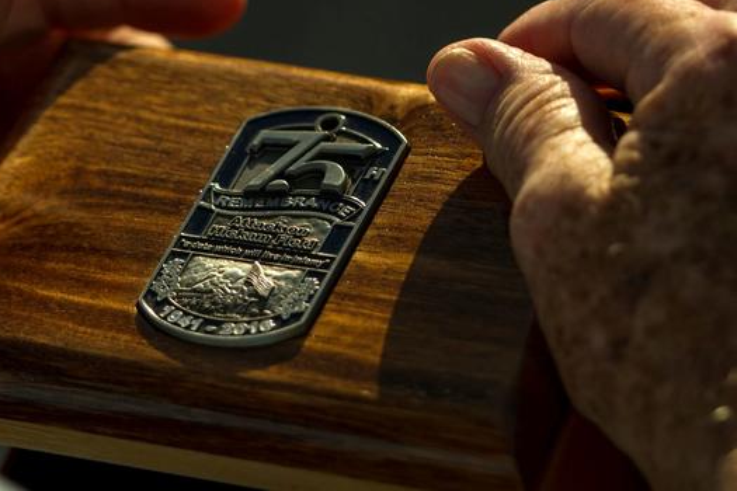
Question: check: width of the metal dog tag < 13 mm?
Answer: no

Question: How long is the metal dog tag, measured along its longest visible side (mm)? Roughly is fine. Leave out the unit.
Answer: 48

Question: please estimate depth for the metal dog tag
Measure in mm. Roughly is fine. Leave out the unit.
Answer: 358

